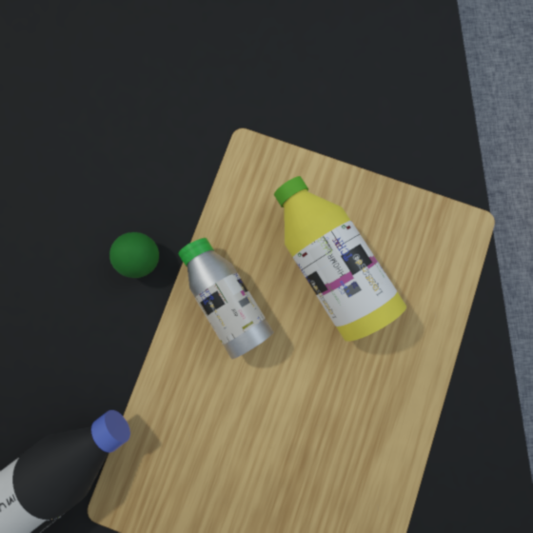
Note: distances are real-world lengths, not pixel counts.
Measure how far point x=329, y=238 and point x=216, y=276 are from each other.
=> About 10.0 cm.
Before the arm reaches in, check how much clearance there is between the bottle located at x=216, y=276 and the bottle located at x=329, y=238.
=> About 5.0 cm.
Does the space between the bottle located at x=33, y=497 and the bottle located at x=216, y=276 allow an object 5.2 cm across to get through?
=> Yes.
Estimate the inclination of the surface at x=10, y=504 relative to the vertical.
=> About 85°.
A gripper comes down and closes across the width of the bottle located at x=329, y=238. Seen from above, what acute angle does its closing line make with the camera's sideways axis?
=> About 33°.
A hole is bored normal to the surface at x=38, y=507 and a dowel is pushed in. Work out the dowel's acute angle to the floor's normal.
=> About 23°.
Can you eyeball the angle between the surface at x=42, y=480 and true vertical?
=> About 64°.
